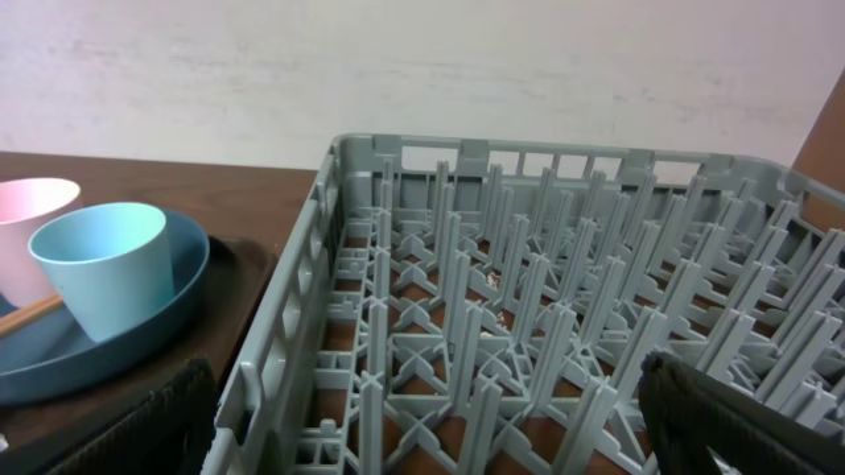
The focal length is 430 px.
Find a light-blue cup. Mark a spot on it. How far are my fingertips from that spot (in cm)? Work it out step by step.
Where the fingertips would meet: pixel (417, 393), depth ~ 9.5 cm
Light-blue cup: pixel (124, 279), depth ~ 27.1 cm
Forward = object depth - fingertip depth = 27.1 - 9.5 = 17.6 cm
Right of the fingertips ~ -18.7 cm
Down from the fingertips ~ -0.7 cm
Total distance = sqrt(forward**2 + right**2 + down**2) = sqrt(17.6**2 + (-18.7)**2 + (-0.7)**2) = 25.7 cm
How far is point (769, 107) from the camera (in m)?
0.560
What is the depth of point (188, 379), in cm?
8.4
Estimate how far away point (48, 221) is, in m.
0.298
